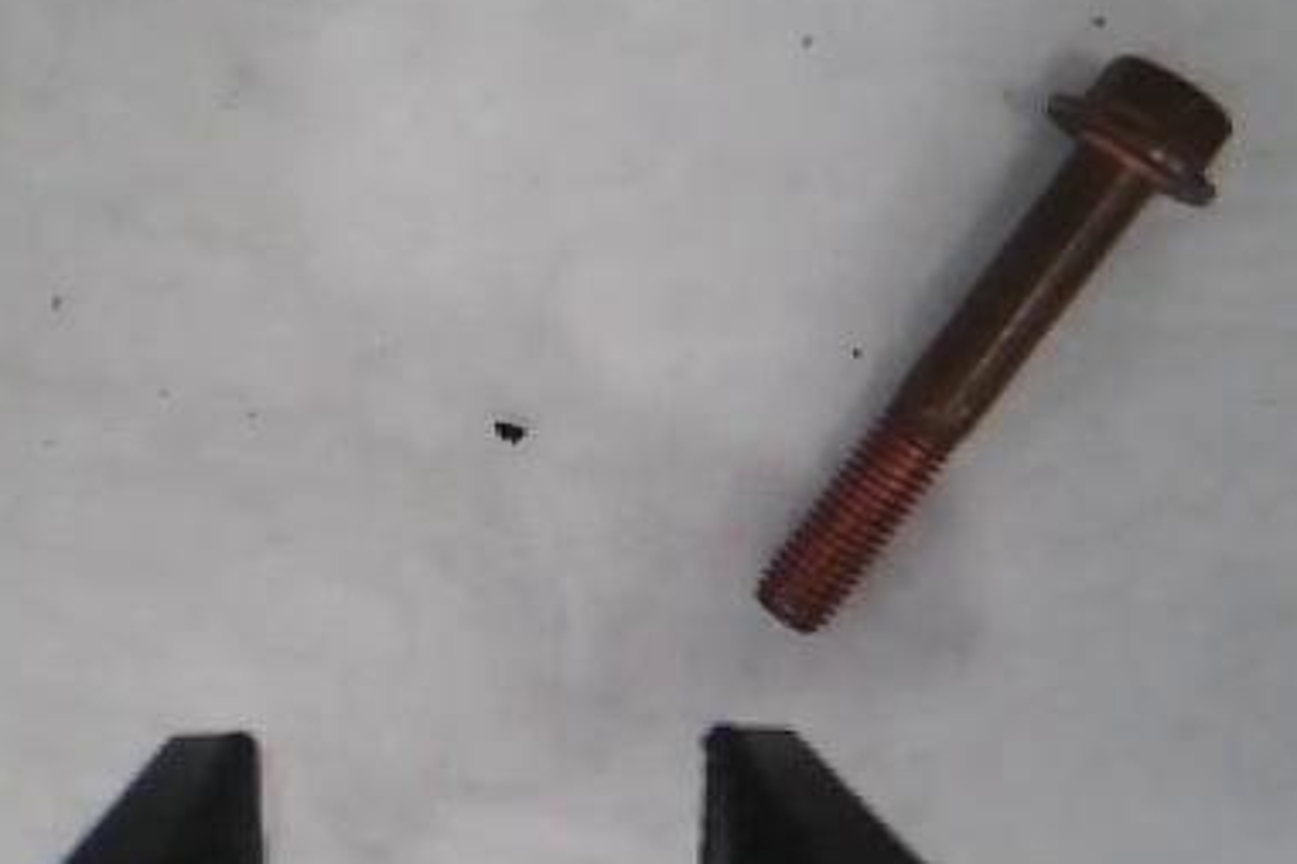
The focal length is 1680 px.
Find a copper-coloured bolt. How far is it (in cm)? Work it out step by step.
Location: (994, 346)
Opposite edges: (809, 505), (1189, 85)
Size in pixels = √((1189 - 809)² + (505 - 85)²) = 566 px
True size ≈ 6.3 cm
Distance from the camera = focal length · true size / size in pixels = 1680 · 6.3 / 566 = 18.7 cm
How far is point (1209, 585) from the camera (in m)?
0.198
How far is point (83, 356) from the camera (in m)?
0.222
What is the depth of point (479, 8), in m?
0.212
